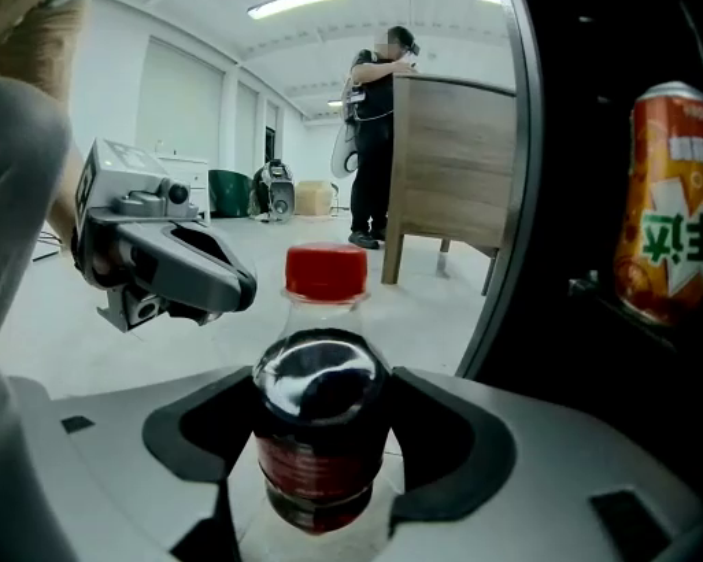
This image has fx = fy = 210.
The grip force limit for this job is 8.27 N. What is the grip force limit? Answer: The grip force limit is 8.27 N.
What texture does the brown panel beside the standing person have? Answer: Wood grain
Depth estimate for the bottle @ [317, 435], please. I need it in mm. Answer: 81
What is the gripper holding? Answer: A red-capped bottle of dark liquid
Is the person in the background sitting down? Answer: No, the person is standing.
